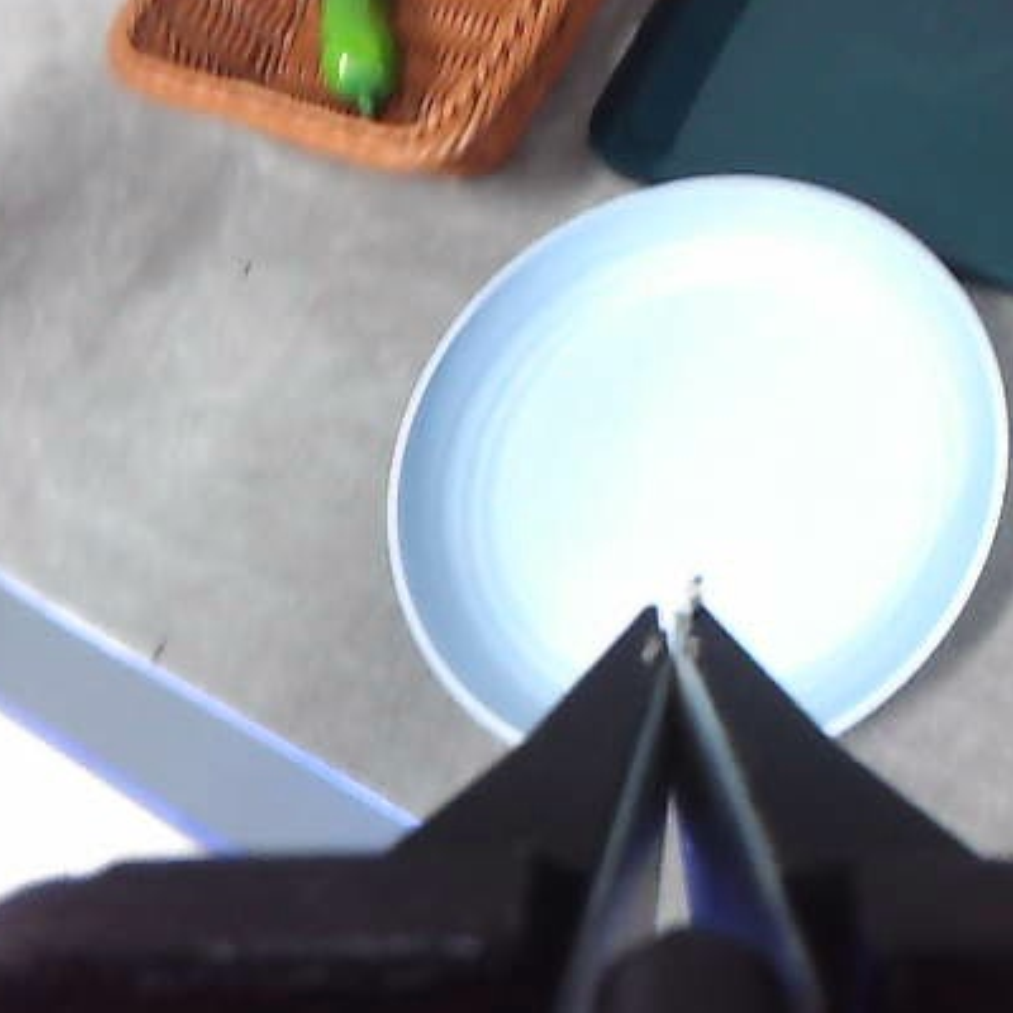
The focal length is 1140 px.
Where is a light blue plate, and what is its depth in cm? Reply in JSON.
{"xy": [730, 381], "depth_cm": 38.7}
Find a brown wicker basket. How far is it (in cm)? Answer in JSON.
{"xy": [216, 31], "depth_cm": 49.4}
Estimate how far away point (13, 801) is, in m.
0.410
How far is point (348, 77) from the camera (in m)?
0.451
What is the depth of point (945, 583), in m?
0.322
